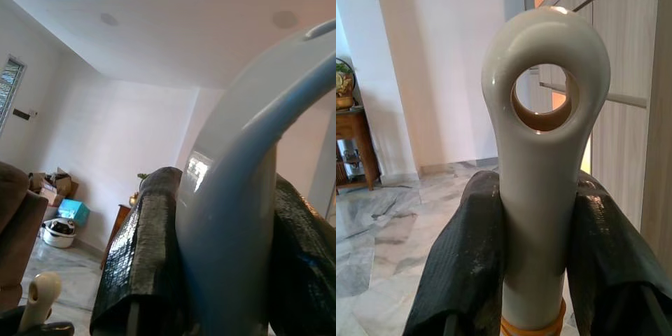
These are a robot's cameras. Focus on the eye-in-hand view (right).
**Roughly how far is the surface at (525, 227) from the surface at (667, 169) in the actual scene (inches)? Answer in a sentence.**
The distance separating the surface at (525, 227) and the surface at (667, 169) is roughly 30.9in.

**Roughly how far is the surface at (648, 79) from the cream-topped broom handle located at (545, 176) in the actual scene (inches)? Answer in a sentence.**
The distance separating the surface at (648, 79) and the cream-topped broom handle located at (545, 176) is roughly 28.4in.

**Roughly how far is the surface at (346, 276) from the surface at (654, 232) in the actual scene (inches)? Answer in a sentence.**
The distance separating the surface at (346, 276) and the surface at (654, 232) is roughly 51.3in.

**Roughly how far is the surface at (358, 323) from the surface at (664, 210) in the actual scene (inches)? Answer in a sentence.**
The distance separating the surface at (358, 323) and the surface at (664, 210) is roughly 44.1in.

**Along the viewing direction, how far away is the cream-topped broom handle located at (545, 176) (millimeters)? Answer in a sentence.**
The cream-topped broom handle located at (545, 176) is at a depth of 65mm.

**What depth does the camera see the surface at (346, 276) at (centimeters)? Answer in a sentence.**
The estimated depth of the surface at (346, 276) from the camera is 131.1cm.

